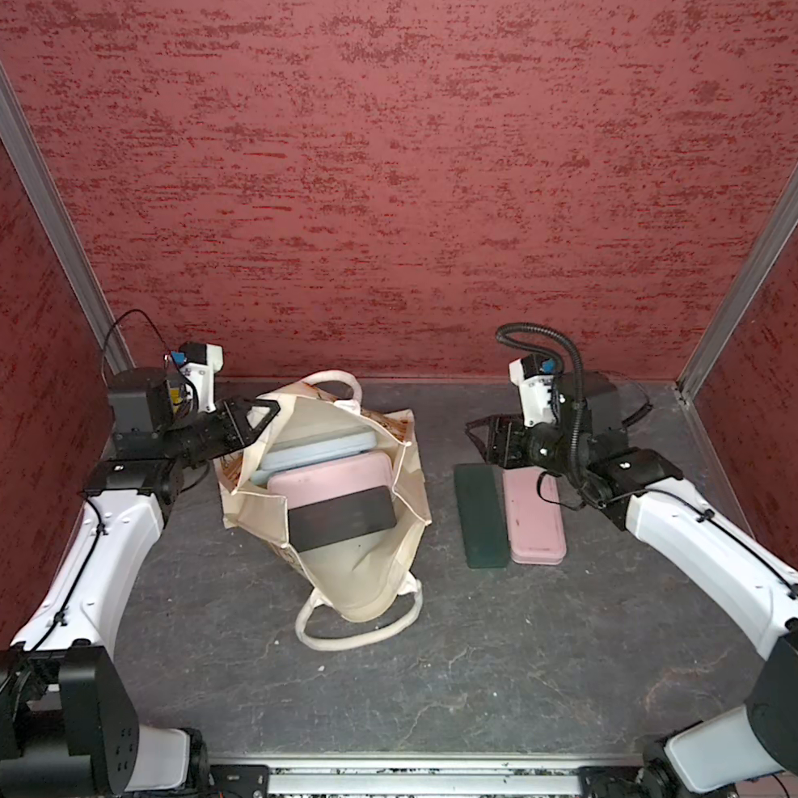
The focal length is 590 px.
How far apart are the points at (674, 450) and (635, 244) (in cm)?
39.9
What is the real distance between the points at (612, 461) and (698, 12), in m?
0.609
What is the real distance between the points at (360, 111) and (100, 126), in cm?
38.6
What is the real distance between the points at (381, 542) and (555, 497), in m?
0.324
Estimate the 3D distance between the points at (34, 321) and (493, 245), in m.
0.766
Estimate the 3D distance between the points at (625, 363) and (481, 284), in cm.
38.1
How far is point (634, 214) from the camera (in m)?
0.971
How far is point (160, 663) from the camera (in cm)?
86.8
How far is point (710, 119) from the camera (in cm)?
85.7
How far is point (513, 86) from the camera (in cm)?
81.5
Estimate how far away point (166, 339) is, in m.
1.182
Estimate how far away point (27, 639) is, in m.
0.437
